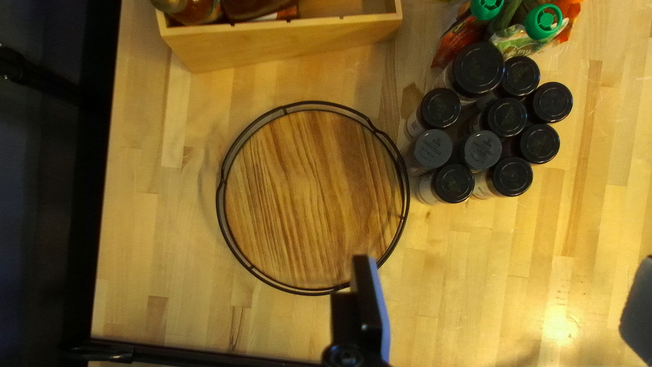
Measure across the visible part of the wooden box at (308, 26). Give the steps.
Real size: about 26.8 cm
Opposite edges: (167, 43), (401, 16)
Size in pixels = sqrt((401 - 167)^2 + (43 - 16)^2) = 236 px
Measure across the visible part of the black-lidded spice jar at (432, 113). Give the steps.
Real size: about 4.0 cm
Opposite edges: (426, 93), (437, 128)
Size in pixels = sqrt((437 - 426)^2 + (128 - 93)^2) = 37 px
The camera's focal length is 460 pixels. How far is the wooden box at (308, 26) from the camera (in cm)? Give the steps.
Depth = focal length * real size / size in pixels = 460 * 26.8 / 236 = 52.2 cm
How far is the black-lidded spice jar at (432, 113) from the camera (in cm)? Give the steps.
Depth = focal length * real size / size in pixels = 460 * 4.0 / 37 = 49.7 cm
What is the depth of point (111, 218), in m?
0.62
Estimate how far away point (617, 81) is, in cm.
59.7
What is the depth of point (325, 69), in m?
0.60
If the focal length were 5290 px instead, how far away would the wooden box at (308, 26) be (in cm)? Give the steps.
Depth = focal length * real size / size in pixels = 5290 * 26.8 / 236 = 600.7 cm
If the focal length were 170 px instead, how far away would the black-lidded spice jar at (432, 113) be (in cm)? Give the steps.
Depth = focal length * real size / size in pixels = 170 * 4.0 / 37 = 18.4 cm
